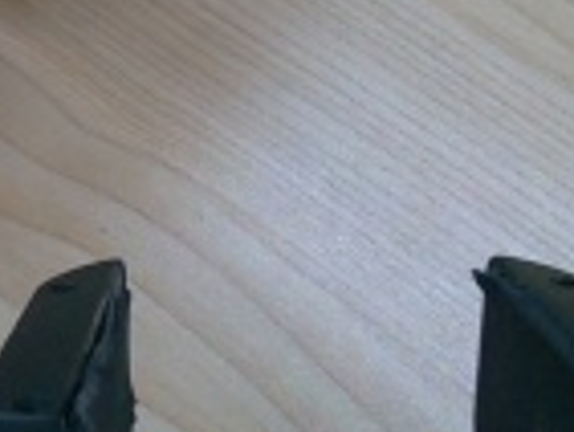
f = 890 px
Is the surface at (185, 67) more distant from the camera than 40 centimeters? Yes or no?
no
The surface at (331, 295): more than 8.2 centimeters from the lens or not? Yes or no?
yes
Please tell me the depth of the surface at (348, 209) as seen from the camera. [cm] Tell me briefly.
19.5 centimeters.
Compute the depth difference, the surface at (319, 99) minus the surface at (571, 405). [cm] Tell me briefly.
About 12.6 centimeters.
